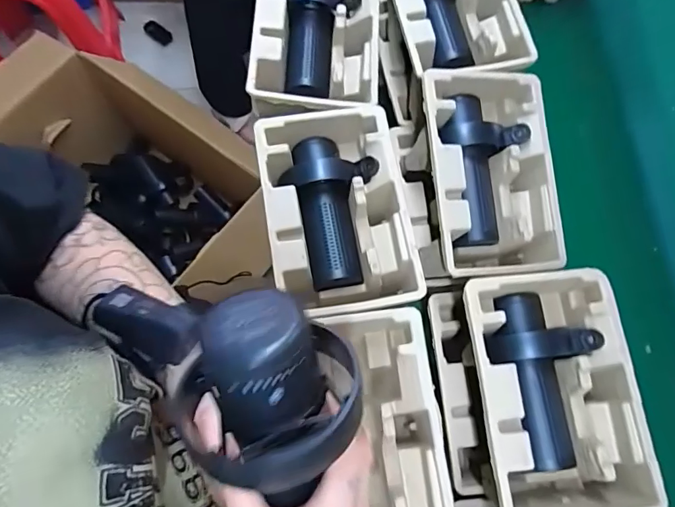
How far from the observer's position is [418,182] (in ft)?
1.963

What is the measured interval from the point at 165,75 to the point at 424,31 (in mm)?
1469

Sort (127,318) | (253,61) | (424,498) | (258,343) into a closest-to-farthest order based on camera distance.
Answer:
(258,343) < (127,318) < (424,498) < (253,61)

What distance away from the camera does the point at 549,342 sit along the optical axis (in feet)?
1.392

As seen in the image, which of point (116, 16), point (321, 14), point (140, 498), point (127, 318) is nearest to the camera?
point (140, 498)

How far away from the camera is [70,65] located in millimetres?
1314

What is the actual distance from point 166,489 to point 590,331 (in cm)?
39.1

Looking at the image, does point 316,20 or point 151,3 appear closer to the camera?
point 316,20

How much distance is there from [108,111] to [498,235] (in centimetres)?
130.8

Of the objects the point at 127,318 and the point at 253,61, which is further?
the point at 253,61

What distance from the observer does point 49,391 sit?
220mm

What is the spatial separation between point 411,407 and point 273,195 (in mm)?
249

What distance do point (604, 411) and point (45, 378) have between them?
45.5 centimetres

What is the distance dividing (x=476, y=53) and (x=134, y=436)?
1.799 ft

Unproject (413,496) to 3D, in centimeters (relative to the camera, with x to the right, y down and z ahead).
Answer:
(7.1, 22.4, 40.5)

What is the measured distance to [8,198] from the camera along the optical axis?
1.020 feet

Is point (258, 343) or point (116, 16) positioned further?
point (116, 16)

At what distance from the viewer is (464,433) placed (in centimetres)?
49.3

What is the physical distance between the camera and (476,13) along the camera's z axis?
580 mm

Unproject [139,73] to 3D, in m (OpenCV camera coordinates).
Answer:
(-0.569, -0.519, 1.413)

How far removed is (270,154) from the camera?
19.65 inches

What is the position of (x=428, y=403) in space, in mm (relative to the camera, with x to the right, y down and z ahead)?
(84, 136, 405)

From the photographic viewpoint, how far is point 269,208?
1.558 ft
